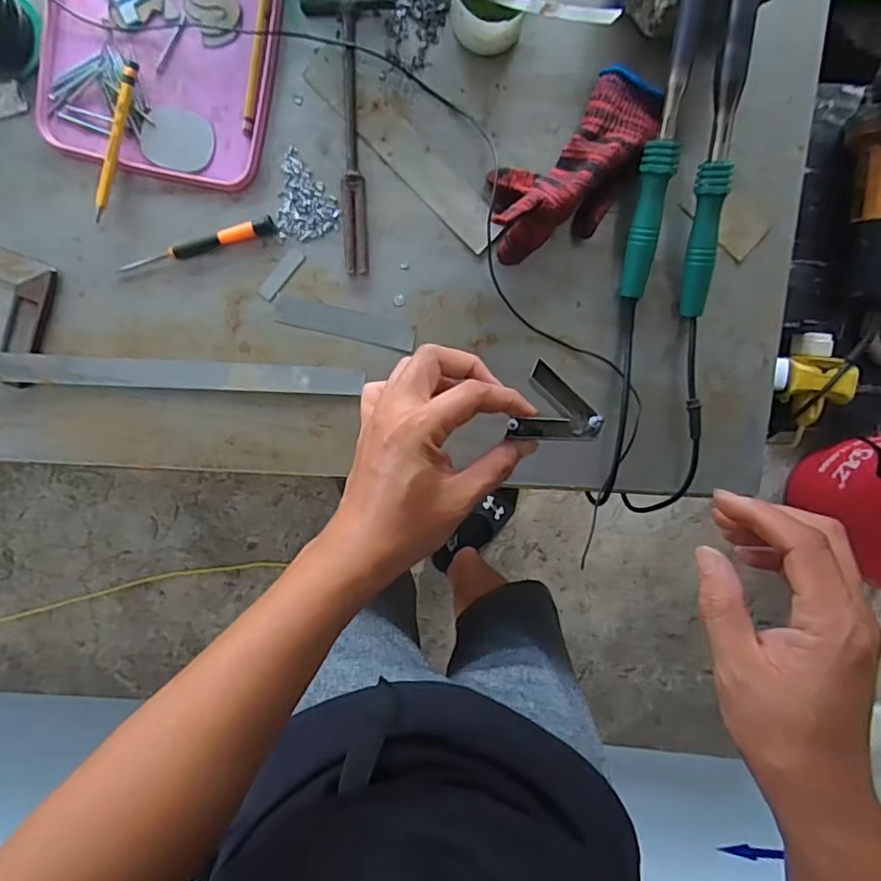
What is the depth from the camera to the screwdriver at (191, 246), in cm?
51.2
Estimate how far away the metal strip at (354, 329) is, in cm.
53.4
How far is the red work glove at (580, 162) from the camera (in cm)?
50.4
